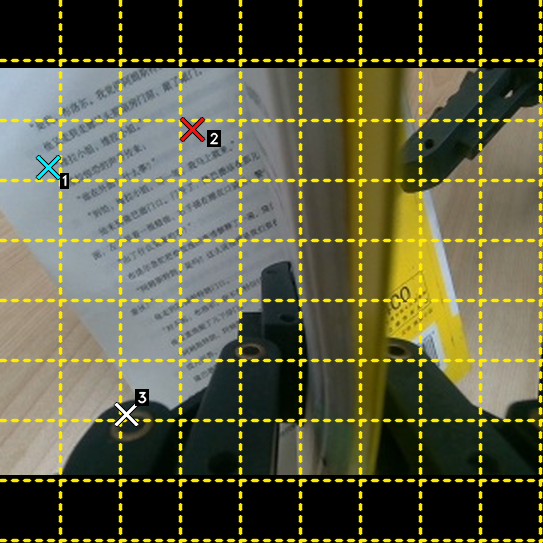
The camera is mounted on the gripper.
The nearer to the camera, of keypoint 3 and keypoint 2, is keypoint 3.
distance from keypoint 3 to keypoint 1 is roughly 8.4 cm
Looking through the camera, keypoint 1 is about 10.7 cm away.
